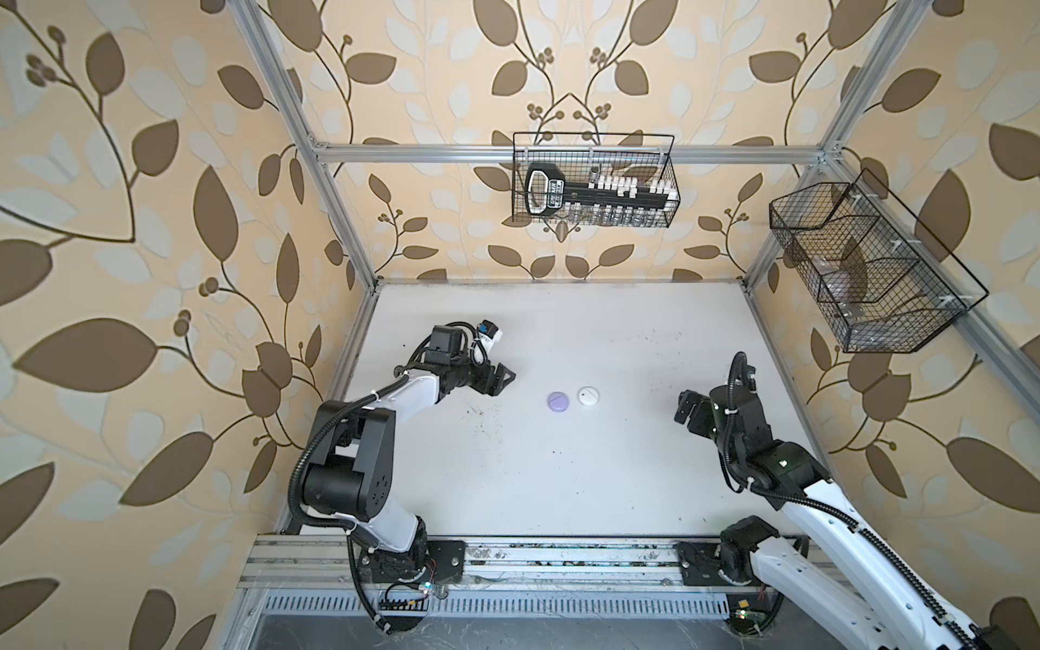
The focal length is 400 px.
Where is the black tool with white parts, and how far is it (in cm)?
(548, 189), 84.7 cm
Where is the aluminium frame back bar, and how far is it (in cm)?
(320, 153), 93.2 cm
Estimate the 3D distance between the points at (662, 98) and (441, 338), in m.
0.687
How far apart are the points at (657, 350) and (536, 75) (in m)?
0.713
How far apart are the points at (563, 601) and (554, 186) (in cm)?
79.6
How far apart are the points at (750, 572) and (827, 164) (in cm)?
87.3
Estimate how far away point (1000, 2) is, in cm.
64.7
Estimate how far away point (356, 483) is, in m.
0.460
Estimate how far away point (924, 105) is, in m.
0.713
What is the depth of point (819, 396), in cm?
97.2
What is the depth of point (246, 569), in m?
0.752
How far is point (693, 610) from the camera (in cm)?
70.8
